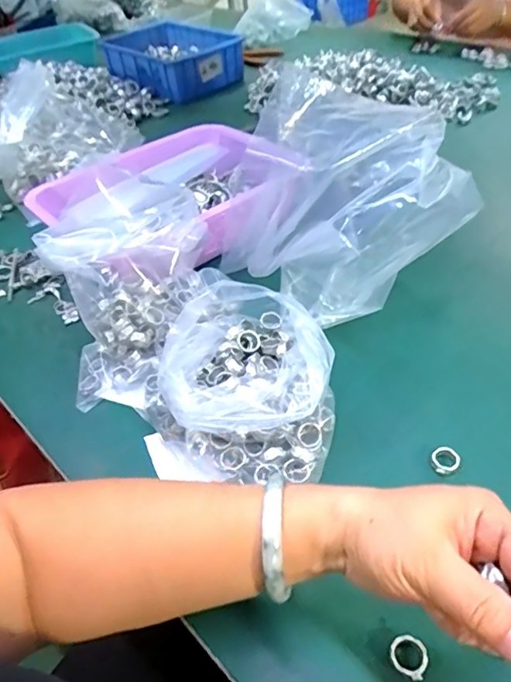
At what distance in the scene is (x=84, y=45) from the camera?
3.853ft

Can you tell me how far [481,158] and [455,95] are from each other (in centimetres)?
22.4

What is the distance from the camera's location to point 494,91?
0.927 m

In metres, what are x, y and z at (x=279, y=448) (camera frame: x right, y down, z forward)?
(0.018, 0.083, 0.397)

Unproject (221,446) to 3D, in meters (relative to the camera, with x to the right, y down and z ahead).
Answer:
(-0.027, 0.083, 0.403)

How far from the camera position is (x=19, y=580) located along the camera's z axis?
262 millimetres

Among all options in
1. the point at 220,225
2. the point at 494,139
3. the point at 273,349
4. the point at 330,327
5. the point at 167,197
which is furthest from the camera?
the point at 494,139

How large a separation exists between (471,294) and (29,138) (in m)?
0.729

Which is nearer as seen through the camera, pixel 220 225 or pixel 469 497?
pixel 469 497

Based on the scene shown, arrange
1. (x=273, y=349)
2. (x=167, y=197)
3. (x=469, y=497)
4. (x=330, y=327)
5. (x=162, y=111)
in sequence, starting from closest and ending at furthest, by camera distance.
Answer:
(x=469, y=497)
(x=273, y=349)
(x=330, y=327)
(x=167, y=197)
(x=162, y=111)

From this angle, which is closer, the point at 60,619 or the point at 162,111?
the point at 60,619

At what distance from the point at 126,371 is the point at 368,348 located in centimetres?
22.8

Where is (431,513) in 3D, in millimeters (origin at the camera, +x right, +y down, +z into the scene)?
(85, 83, 248)

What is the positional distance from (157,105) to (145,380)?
30.20 inches

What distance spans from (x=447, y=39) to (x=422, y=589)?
129.9cm

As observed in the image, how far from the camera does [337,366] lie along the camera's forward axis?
18.60 inches

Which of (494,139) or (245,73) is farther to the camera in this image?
(245,73)

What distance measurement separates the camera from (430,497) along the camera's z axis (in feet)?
0.838

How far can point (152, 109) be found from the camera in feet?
3.335

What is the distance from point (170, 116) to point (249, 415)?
2.796 feet

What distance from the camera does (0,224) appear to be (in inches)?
28.53

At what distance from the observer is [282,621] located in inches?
12.56

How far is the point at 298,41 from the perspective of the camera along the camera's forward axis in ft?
4.164
